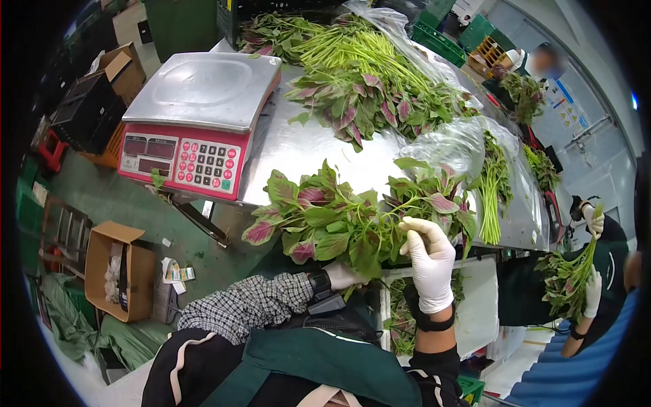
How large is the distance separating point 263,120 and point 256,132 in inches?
1.50

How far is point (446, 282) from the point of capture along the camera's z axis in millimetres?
233

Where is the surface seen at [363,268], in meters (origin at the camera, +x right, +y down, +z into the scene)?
(0.048, 0.101, 0.317)

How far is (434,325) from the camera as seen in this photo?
249 mm

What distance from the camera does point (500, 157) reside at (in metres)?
0.51

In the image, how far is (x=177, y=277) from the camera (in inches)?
35.52

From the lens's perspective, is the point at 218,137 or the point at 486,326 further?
the point at 486,326

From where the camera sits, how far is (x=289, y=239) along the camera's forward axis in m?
0.35

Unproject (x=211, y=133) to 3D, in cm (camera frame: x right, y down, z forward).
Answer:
(-19.5, -11.5, 27.8)

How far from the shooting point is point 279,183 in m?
0.32

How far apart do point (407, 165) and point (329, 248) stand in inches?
7.88

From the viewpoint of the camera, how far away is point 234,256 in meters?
1.07

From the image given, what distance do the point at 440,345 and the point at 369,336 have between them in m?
0.14

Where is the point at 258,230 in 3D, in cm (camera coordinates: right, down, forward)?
(-12.6, 4.3, 33.5)

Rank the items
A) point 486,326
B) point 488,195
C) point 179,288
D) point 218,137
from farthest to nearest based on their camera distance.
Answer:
point 179,288
point 486,326
point 488,195
point 218,137

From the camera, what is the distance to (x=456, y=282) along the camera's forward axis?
0.90m

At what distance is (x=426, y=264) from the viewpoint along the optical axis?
0.24 m

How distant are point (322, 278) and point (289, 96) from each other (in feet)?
1.36

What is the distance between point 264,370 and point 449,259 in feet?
0.83

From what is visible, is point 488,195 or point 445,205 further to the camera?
point 488,195

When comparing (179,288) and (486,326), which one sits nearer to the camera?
(486,326)

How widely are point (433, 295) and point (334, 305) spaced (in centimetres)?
18.3

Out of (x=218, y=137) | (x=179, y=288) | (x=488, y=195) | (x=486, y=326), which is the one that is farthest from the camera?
(x=179, y=288)
